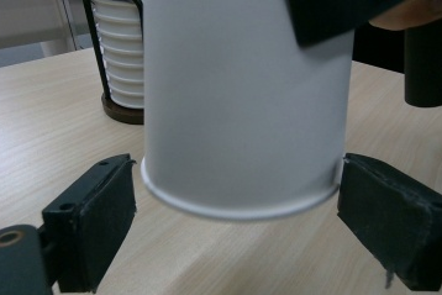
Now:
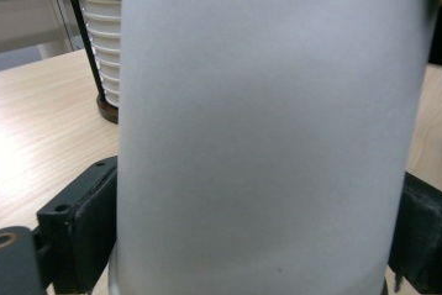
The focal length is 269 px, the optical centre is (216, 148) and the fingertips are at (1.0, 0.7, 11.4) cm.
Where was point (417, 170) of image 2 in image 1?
[411, 174]
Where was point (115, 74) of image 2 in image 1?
[123, 74]
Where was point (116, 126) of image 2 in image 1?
[120, 124]
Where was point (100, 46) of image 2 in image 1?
[109, 46]
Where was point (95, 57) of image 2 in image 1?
[103, 56]
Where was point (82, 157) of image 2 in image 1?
[86, 152]
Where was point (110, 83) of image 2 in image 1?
[116, 82]
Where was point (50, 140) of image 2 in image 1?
[54, 134]
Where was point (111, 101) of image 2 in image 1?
[116, 100]
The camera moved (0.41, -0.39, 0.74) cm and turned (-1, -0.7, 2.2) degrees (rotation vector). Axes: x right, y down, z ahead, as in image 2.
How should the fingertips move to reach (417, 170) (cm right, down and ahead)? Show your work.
Same point in image 1: (411, 174)
Lens distortion: small
Corrected for the turn = (411, 174) rotated by (1, 0.7, -2.2) degrees = (417, 162)
Shift in y = 162 - 170 = -8 px, too small to triangulate
Depth by eye ≈ 23.6 cm
Right of the camera ≈ 17.9 cm
Down from the camera ≈ 2.0 cm
From the fingertips = (right, down, depth) - fingertips = (17.9, 2.0, 23.6) - (1.0, 0.7, 11.4) = (16.9, 1.3, 12.2) cm
Would the fingertips close on that exact spot? no
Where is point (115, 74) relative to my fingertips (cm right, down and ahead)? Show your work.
Same point in image 1: (123, 74)
Lens distortion: small
Corrected for the turn = (123, 74) rotated by (1, 0.7, -2.2) degrees = (123, 73)
Shift in x = 123 - 115 = 8 px, too small to triangulate
Depth by eye ≈ 26.2 cm
Right of the camera = (x - centre x) * depth / focal length = (115 - 216) * 26.2 / 269 = -9.8 cm
Down from the camera = (y - centre y) * depth / focal length = (74 - 148) * 26.2 / 269 = -7.2 cm
From the fingertips = (right, down, depth) - fingertips = (-9.8, -7.2, 26.2) - (1.0, 0.7, 11.4) = (-10.8, -7.9, 14.8) cm
Would the fingertips close on that exact spot? no
